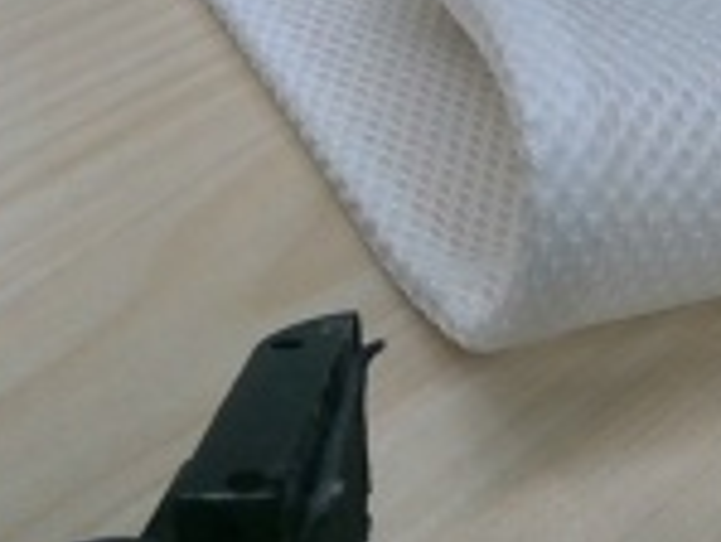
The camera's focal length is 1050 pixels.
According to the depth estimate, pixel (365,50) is 0.227 meters from the camera.
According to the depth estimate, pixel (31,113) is 0.223 meters from the camera.
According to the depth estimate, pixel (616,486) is 0.164 meters from the camera.
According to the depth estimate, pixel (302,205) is 0.206 meters from the camera.
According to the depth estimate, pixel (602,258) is 0.162 meters from the camera.
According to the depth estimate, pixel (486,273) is 0.185 meters from the camera.
